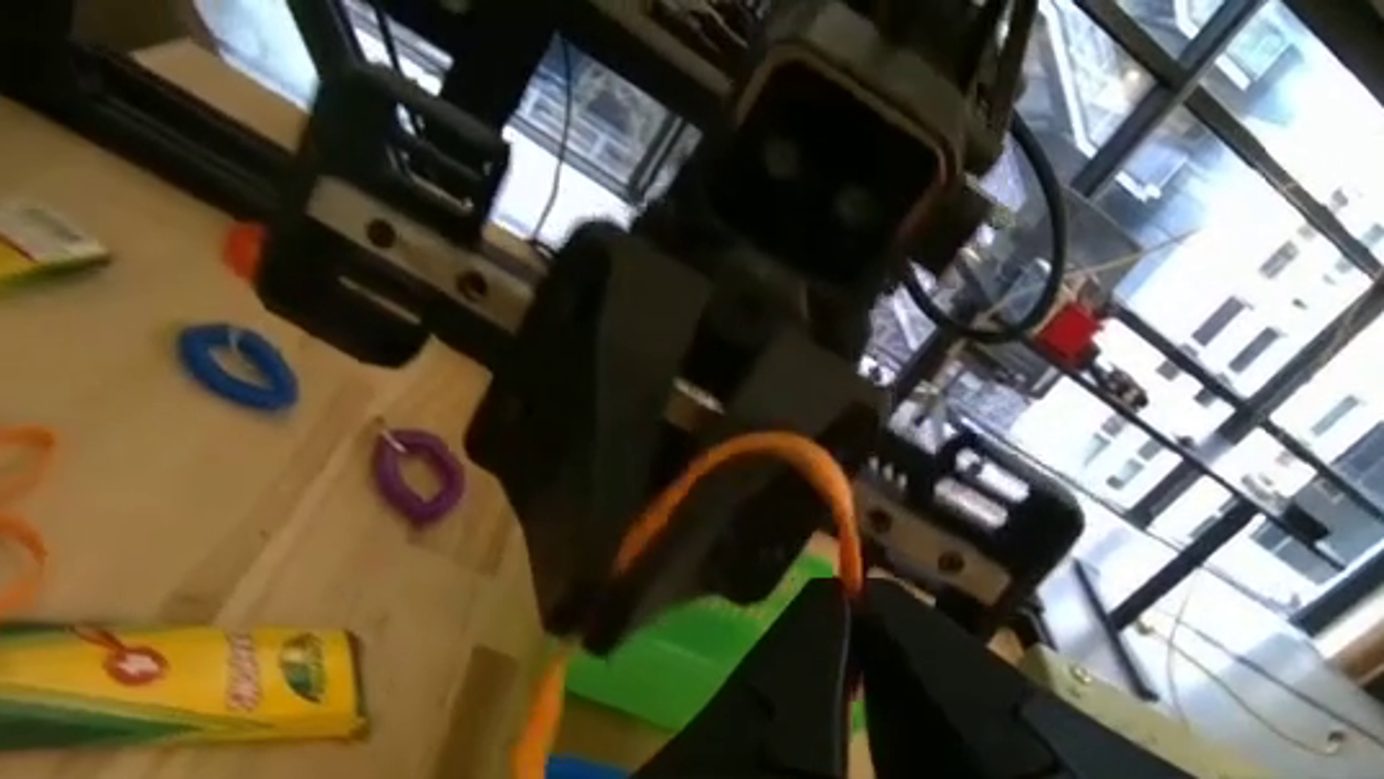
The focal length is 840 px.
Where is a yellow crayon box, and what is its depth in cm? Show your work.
Pixel: (76, 684)
Opposite edges: (164, 628), (164, 744)
Size in pixels = 744 - 628 = 116 px
Actual size ~ 3.6 cm
Distance from the camera = focal length * actual size / size in pixels = 840 * 3.6 / 116 = 26.1 cm
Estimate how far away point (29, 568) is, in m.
0.265
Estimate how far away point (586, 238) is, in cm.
15.9
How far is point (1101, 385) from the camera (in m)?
2.488
